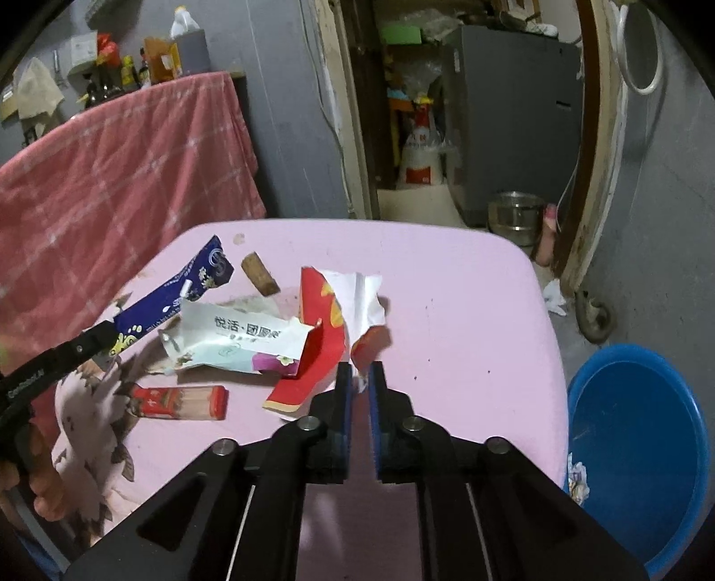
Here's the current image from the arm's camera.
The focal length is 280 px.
Of the spot at (437, 233) and the spot at (407, 218), is the latter farther from the camera?

yes

Of the spot at (506, 404) and the spot at (126, 352), is the latter farther from the camera?

yes

Distance of the spot at (437, 233) relative to the spot at (126, 352)? I need it in cm. Number only.

32.0

What distance separates the spot at (536, 220) from the camera? I need it in cm. Number only.

72.3

Depth estimate for the spot at (561, 310), please. I need it in cm. Number only.

71.3

Are the camera and the spot at (342, 209) separated by more than 100cm?

no

